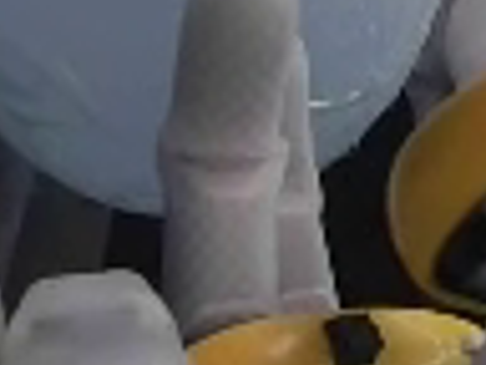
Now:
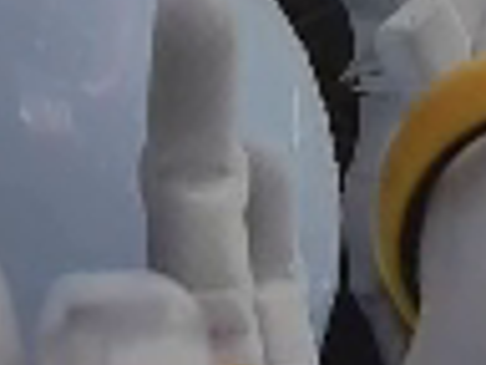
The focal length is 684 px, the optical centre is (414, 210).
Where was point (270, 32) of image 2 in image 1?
out of view
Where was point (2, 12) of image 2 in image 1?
out of view
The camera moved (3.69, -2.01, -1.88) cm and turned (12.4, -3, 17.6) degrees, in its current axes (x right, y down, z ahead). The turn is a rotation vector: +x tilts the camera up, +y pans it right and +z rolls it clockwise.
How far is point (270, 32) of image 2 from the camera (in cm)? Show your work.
Same point in image 1: out of view, so can't triangulate
Estimated depth ≈ 21.4 cm
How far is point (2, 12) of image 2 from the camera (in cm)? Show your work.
Same point in image 1: out of view, so can't triangulate
Estimated depth ≈ 15.5 cm
